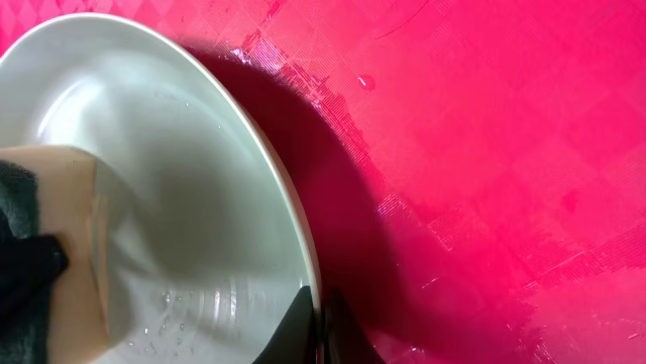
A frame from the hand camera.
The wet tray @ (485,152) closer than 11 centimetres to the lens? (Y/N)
Y

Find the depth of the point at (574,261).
7.6 centimetres

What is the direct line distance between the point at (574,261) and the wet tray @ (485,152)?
3.3 centimetres

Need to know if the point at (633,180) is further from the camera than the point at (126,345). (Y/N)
N

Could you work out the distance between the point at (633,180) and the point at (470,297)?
4.5 centimetres

